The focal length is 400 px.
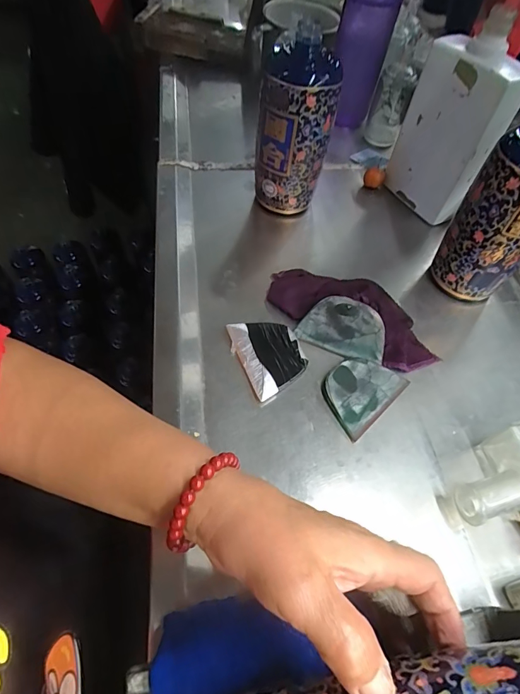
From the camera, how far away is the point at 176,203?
50.5 centimetres

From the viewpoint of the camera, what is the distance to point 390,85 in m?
0.59

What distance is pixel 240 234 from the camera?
1.723 ft

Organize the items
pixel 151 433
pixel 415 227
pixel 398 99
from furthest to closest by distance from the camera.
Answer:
1. pixel 398 99
2. pixel 415 227
3. pixel 151 433

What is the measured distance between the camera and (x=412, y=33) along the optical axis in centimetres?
66.1

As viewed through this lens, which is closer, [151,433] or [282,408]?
[151,433]

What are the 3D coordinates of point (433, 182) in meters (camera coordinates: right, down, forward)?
(0.215, -0.204, 0.500)

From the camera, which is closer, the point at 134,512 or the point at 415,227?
the point at 134,512

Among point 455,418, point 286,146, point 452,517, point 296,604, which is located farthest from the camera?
point 286,146

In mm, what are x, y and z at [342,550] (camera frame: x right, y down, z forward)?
(39, 96, 189)

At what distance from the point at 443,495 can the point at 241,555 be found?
0.22m

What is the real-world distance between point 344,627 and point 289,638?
7.2cm

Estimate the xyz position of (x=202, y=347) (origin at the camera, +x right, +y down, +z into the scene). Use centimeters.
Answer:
(-5.7, 0.0, 39.7)

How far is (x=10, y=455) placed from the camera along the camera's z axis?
24.9 centimetres

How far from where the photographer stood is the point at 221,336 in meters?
0.41

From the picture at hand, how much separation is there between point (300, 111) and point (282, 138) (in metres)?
0.03

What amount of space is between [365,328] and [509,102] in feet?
0.91

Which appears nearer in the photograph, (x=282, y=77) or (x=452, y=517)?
(x=452, y=517)

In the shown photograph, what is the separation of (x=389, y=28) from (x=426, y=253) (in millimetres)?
328

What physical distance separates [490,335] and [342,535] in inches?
13.23

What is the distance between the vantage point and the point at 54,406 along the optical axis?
0.806ft

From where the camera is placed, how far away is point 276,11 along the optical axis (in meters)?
0.66

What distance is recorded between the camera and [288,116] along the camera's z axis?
40.7cm
